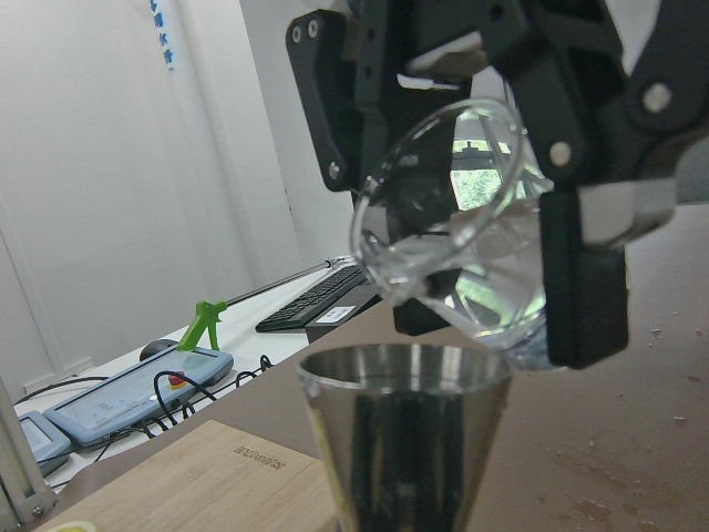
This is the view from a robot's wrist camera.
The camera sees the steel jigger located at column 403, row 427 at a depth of 11.1 centimeters.
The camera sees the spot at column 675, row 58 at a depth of 9.2 centimeters.
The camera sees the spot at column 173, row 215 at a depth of 275.2 centimeters.
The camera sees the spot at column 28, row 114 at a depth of 222.2 centimeters.
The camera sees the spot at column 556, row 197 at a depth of 11.2 centimeters.
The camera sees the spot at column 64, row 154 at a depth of 234.1 centimeters.
